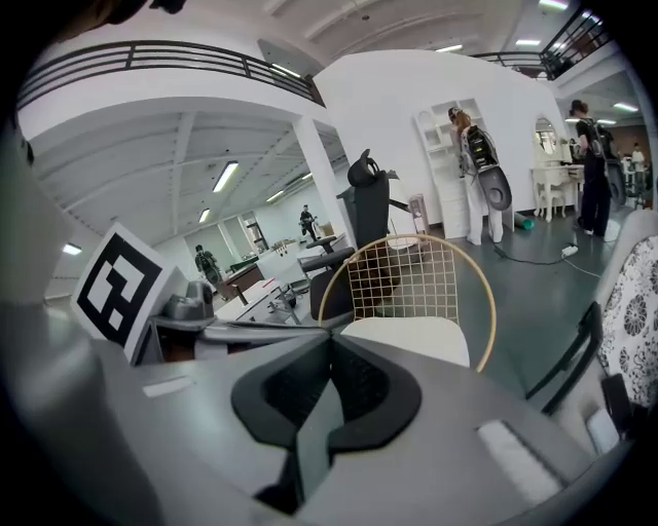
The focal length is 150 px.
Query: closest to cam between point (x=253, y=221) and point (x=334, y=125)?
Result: Point (x=334, y=125)
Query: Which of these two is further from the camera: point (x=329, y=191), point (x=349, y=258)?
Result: Point (x=329, y=191)
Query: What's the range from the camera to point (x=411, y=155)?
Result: 2.0 m
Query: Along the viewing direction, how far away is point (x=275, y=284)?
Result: 1.3 m
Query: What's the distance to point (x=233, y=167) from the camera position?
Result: 2.2 m
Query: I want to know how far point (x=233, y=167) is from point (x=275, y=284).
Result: 2.3 m
